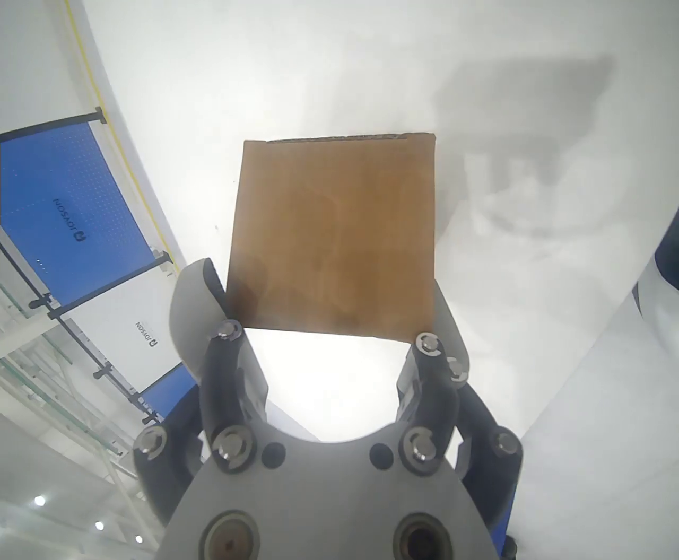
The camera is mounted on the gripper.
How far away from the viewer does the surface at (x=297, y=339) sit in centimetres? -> 40
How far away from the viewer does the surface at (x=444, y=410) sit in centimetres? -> 7
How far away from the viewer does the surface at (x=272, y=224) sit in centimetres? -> 11
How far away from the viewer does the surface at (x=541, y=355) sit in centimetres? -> 17
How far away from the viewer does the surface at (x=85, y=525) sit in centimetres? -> 369
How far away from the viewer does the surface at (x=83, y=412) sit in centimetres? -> 384
